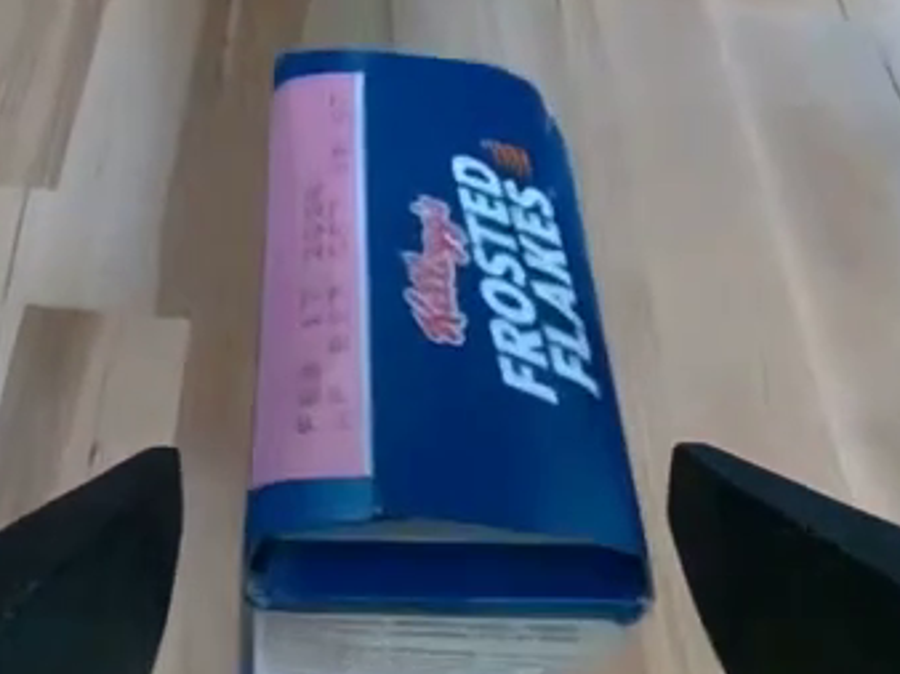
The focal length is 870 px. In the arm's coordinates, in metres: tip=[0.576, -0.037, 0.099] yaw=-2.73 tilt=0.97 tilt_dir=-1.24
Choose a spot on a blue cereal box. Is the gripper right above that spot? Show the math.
Blue cereal box: at (448, 574)
Going straight down, the gripper lands at: (441, 478)
Offset right in the picture ≈ -0.004 m
Offset up in the picture ≈ -0.019 m
Picture right, in the arm's axes = (cos(yaw), sin(yaw)) = (cos(-2.73), sin(-2.73)) = (-0.916, -0.400)
Picture up, in the arm's axes = (-sin(yaw), cos(yaw)) = (0.400, -0.916)
Move = offset right * picture right + offset up * picture up = -0.004 * (-0.916, -0.400) + (-0.019) * (0.400, -0.916) = (-0.004, 0.019) m
Goal = tip + move = (0.576, -0.037) + (-0.004, 0.019) = (0.572, -0.018) m
Length of the move = sqrt((-0.004)^2 + 0.019^2) = 0.019 m
Lined up (within 0.02 m)? 0.019 < 0.02, so yes
